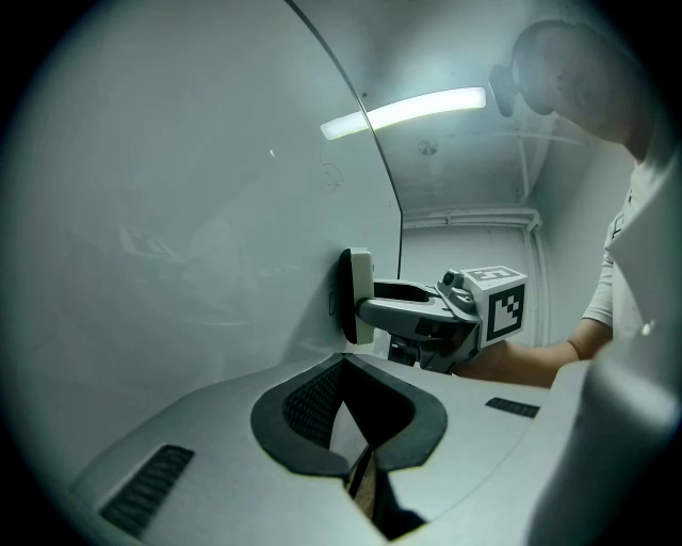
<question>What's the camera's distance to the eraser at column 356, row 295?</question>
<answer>16.5 centimetres.</answer>
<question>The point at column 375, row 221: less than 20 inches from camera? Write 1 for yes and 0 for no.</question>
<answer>1</answer>
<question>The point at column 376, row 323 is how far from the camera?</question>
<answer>15.9 centimetres.</answer>
